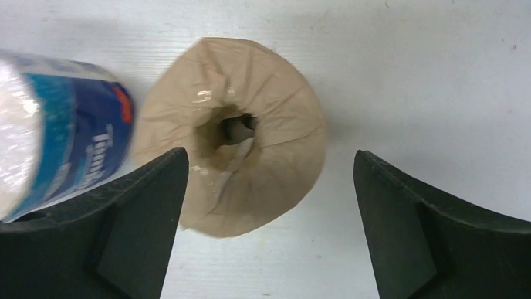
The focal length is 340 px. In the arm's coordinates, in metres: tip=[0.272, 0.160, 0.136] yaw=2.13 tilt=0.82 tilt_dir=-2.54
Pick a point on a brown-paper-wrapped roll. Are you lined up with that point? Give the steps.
Brown-paper-wrapped roll: at (231, 107)
Where the gripper would land if lowered straight down: (272, 145)
Gap right in the image ≈ -0.022 m
Gap up in the image ≈ 0.019 m
Image right, in the arm's axes = (cos(yaw), sin(yaw)) = (cos(2.13), sin(2.13)) = (-0.531, 0.848)
Image up, in the arm's axes = (-sin(yaw), cos(yaw)) = (-0.848, -0.531)
Move = gap right × image right + gap up × image up = -0.022 × (-0.531, 0.848) + 0.019 × (-0.848, -0.531) = (-0.004, -0.029) m
Target = tip + move = (0.272, 0.160) + (-0.004, -0.029) = (0.268, 0.131) m
Distance to move = √((-0.004)² + (-0.029)²) = 0.029 m
Lined up (within 0.02 m)? 0.029 ≥ 0.02, so no
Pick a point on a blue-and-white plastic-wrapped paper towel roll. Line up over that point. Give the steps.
Blue-and-white plastic-wrapped paper towel roll: at (43, 109)
Where the gripper would land if lowered straight down: (272, 145)
Gap right in the image ≈ -0.128 m
Gap up in the image ≈ 0.018 m
Image right, in the arm's axes = (cos(yaw), sin(yaw)) = (cos(2.13), sin(2.13)) = (-0.531, 0.848)
Image up, in the arm's axes = (-sin(yaw), cos(yaw)) = (-0.848, -0.531)
Move = gap right × image right + gap up × image up = -0.128 × (-0.531, 0.848) + 0.018 × (-0.848, -0.531) = (0.053, -0.118) m
Target = tip + move = (0.272, 0.160) + (0.053, -0.118) = (0.325, 0.042) m
Distance to move = √(0.053² + (-0.118)²) = 0.129 m
Lined up already (within 0.02 m)? 0.129 ≥ 0.02, so no
